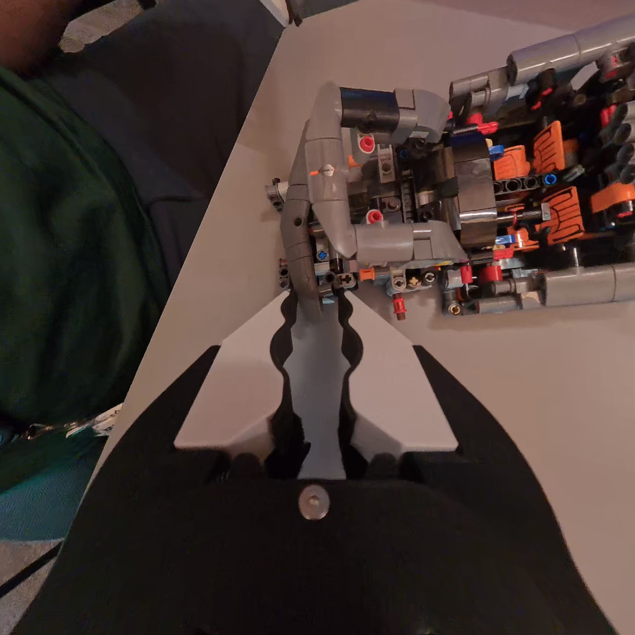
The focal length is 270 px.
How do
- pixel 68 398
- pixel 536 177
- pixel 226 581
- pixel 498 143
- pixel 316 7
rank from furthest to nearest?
pixel 68 398 → pixel 498 143 → pixel 536 177 → pixel 316 7 → pixel 226 581

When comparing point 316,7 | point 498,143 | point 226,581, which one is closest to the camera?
point 226,581

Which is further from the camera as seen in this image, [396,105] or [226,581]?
[396,105]

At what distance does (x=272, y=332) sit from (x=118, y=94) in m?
0.307

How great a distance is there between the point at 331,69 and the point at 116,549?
24.9 centimetres

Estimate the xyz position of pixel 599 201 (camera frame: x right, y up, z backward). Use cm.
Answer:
(12.6, 5.2, -11.9)

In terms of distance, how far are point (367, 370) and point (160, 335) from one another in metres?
0.167

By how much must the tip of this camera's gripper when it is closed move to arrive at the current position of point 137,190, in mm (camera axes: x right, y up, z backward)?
(-158, 96, -81)

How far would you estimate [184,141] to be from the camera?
0.811 feet

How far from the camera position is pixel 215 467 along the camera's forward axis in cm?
5.9

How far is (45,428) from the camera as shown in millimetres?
189

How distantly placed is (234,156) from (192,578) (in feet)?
0.705

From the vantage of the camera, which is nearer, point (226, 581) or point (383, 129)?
point (226, 581)

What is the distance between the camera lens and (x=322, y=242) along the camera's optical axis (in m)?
0.145

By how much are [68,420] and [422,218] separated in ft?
0.910

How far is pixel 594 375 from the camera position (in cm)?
15.0

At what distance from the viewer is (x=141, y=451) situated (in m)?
0.061

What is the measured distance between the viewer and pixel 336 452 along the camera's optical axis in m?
0.171

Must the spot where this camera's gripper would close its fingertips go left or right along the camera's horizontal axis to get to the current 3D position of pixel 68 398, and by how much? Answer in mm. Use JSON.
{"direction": "left", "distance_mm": 179}

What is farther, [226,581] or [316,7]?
[316,7]

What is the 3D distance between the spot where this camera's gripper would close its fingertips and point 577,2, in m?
0.231

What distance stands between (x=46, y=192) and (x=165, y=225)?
0.074 m

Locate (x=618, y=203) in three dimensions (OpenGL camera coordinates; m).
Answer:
(0.127, 0.048, -0.112)

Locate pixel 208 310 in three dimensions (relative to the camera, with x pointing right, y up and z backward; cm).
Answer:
(-7.6, 0.5, -18.7)

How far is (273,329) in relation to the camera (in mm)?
100

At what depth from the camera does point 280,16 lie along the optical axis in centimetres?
11.8

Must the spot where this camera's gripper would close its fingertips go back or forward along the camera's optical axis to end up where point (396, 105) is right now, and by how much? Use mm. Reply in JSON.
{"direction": "back", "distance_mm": 42}
